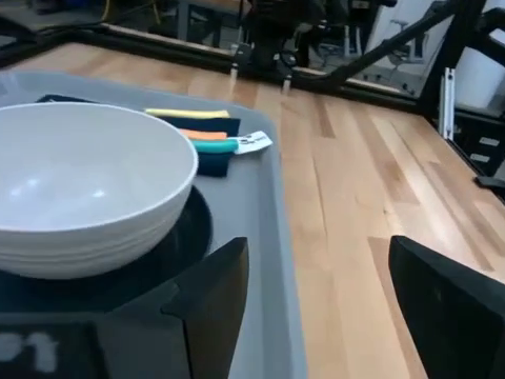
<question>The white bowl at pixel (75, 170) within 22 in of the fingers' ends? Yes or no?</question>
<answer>Yes</answer>
